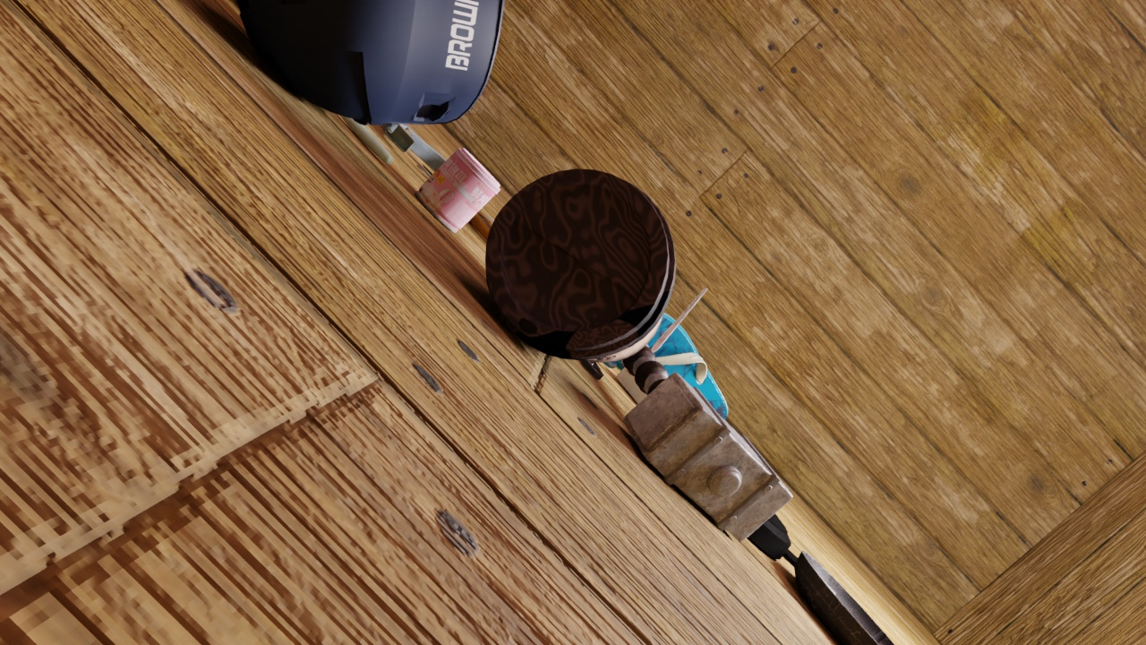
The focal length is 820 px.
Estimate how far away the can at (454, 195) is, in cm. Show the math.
Opposite edges: (482, 165), (433, 214)
Real size ≈ 8.0 cm
Apparent size = sqrt((482 - 433)^2 + (214 - 165)^2) = 69 px
Depth = focal length * real size / apparent size = 820 * 8.0 / 69 = 95.1 cm
